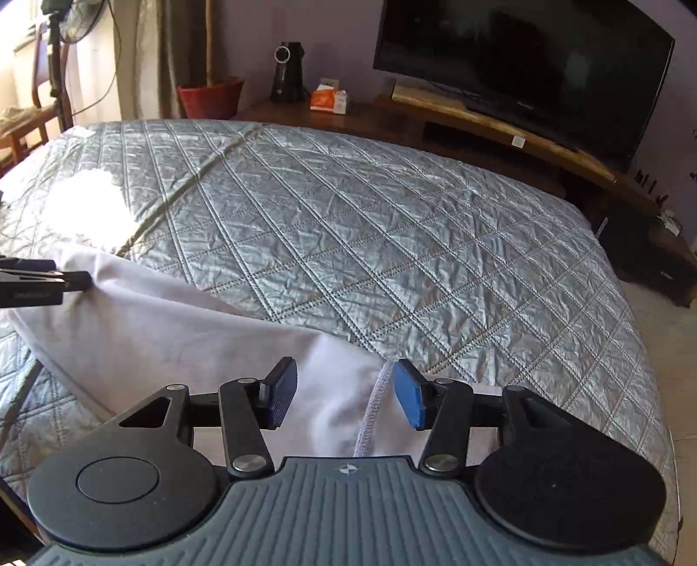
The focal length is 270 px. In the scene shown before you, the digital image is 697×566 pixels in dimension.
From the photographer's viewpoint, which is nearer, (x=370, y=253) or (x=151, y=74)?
(x=370, y=253)

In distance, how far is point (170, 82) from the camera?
94.3 centimetres

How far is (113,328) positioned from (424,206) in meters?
0.382

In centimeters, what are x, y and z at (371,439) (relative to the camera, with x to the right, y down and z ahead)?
(1.5, 9.3, 18.4)

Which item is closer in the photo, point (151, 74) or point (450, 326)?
point (450, 326)

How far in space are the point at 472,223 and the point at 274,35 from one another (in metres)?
1.317

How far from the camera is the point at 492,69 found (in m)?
0.798

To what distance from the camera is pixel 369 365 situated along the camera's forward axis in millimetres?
218

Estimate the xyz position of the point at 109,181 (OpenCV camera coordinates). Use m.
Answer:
(-0.373, -0.172, 0.372)

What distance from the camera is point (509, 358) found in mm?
255

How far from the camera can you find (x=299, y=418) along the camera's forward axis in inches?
7.66

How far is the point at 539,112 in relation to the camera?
33.60 inches

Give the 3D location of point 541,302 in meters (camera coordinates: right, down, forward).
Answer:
(0.218, 0.013, 0.308)

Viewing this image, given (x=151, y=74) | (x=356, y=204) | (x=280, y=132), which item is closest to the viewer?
(x=356, y=204)

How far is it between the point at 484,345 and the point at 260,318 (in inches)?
7.68

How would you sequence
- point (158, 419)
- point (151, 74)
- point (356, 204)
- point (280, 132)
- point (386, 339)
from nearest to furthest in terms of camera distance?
point (158, 419), point (386, 339), point (356, 204), point (280, 132), point (151, 74)

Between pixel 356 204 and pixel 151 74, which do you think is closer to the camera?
pixel 356 204

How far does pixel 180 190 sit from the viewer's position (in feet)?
1.189

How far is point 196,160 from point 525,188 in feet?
1.869

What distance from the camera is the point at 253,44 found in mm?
1067

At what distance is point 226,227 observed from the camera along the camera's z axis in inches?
12.69

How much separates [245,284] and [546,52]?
3.897ft

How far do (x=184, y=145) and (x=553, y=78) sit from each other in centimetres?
115.6
